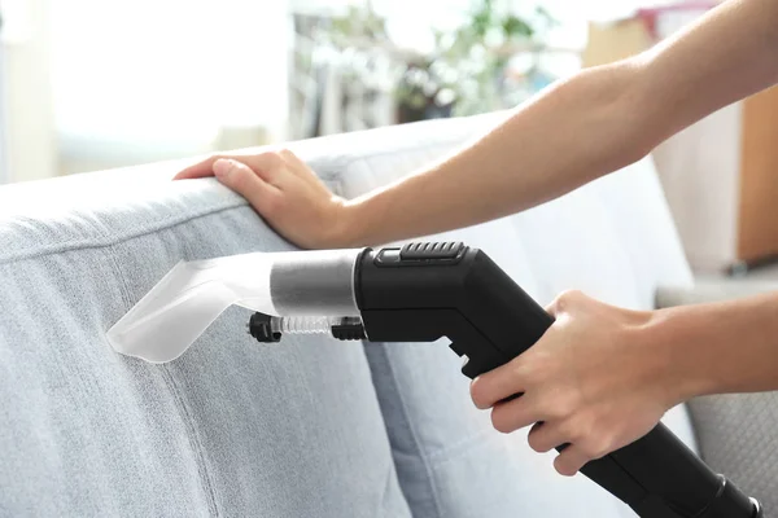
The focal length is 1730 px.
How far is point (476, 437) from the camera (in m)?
1.415
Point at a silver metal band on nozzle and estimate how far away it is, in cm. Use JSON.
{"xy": [315, 282], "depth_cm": 105.3}
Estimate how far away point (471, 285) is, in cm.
103.6
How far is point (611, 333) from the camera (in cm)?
111.3
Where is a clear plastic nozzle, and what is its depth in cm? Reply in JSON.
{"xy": [227, 289], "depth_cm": 108.6}
